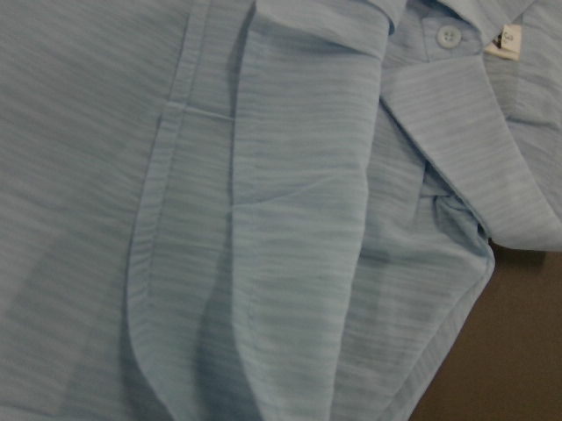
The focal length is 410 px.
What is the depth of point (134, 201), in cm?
15.9
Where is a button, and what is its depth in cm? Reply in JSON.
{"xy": [449, 35], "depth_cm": 21.1}
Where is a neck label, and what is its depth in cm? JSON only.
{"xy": [503, 40], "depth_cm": 22.2}
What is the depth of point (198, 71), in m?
0.178
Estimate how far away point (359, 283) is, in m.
0.171
